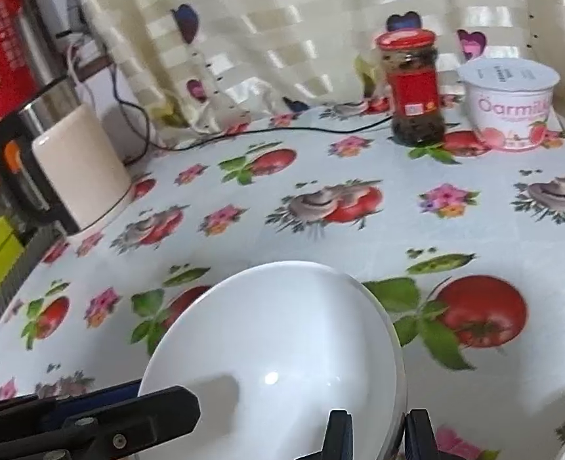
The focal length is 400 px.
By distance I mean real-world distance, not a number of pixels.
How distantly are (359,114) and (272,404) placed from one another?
49.1cm

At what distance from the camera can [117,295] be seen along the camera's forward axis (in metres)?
0.427

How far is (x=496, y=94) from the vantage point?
0.361 m

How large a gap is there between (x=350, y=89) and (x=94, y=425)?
0.572 metres

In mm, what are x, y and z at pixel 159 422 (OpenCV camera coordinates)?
(-49, 68, 134)

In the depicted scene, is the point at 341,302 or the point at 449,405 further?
the point at 449,405

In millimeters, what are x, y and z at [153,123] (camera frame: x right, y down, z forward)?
(-231, -193, 675)

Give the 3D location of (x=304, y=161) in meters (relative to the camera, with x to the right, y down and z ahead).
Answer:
(0.025, -0.087, 0.507)

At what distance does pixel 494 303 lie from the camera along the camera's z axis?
25.4 centimetres

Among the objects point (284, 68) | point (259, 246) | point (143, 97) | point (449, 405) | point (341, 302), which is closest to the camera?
point (341, 302)

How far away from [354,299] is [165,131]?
0.629 meters

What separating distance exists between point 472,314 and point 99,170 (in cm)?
53.8

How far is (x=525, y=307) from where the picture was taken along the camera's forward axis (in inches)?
9.52

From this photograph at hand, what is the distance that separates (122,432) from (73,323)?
0.364 m

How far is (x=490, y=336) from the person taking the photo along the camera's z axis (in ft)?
0.772

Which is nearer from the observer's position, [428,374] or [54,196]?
[428,374]

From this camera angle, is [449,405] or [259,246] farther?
[259,246]

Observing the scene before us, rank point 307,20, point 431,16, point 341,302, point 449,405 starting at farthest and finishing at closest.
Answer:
1. point 307,20
2. point 431,16
3. point 449,405
4. point 341,302

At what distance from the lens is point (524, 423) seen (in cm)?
18.2

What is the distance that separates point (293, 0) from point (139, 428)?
553 mm

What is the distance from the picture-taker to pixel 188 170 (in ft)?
2.033

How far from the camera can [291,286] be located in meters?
0.163

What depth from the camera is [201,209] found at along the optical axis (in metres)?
0.498
